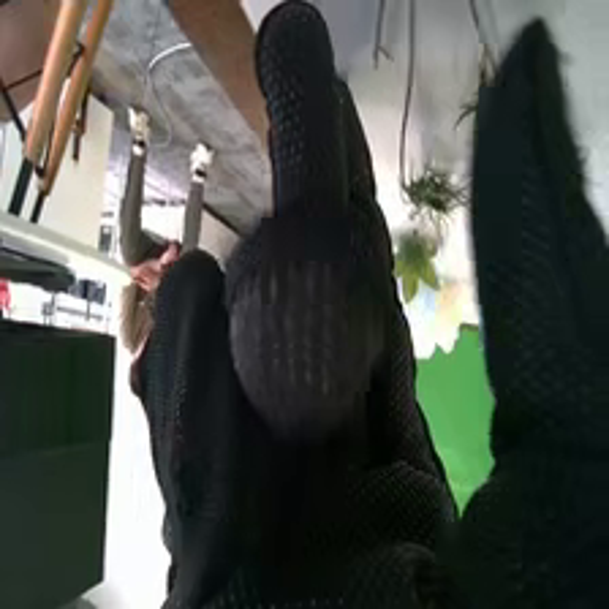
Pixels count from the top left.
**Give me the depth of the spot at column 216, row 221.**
Approx. 3.03 m.

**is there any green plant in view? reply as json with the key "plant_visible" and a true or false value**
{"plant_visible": true}

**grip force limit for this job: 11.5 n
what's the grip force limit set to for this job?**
the grip force limit is 11.5 n.

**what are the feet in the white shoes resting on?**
the grey floor

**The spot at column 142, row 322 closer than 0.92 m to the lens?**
No.

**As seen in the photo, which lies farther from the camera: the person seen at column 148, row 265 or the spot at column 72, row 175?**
The person seen at column 148, row 265.

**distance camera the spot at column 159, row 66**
Approx. 1.61 m.

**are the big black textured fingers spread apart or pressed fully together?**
spread apart

